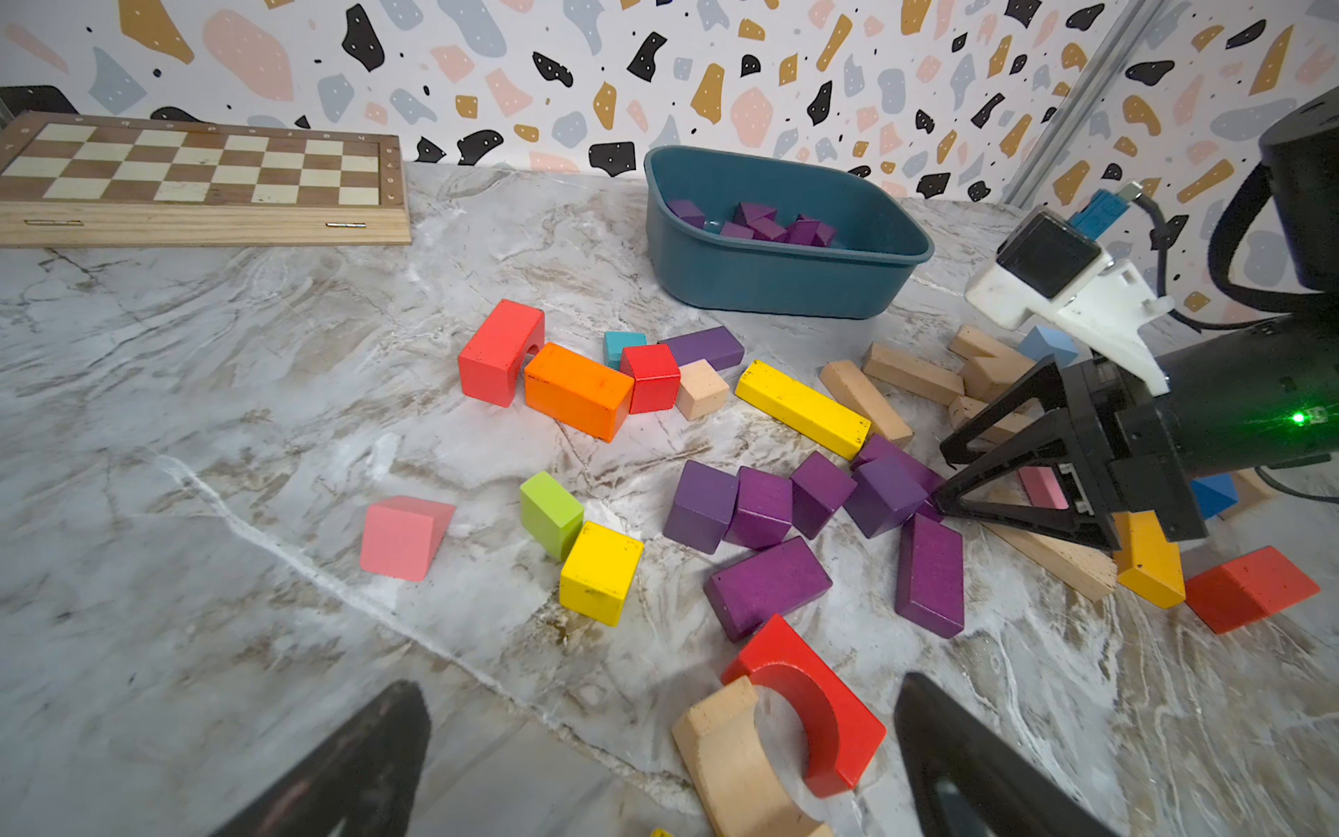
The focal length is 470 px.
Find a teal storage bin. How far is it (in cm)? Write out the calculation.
Position in the image: (768, 282)
Edge pixels: (647, 222), (932, 253)
Span in pixels = √((932 − 647)² + (253 − 222)²) = 287 px
Actual span ≈ 23.9 cm
Distance from the camera = focal length × actual span / span in pixels = 470 × 23.9 / 287 = 39.1 cm
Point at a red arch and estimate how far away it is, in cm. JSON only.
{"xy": [811, 704], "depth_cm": 19.2}
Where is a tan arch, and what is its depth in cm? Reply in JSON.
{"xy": [731, 760], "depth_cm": 17.6}
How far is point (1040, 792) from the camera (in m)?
0.07
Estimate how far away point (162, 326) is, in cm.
26.1
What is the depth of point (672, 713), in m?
0.19
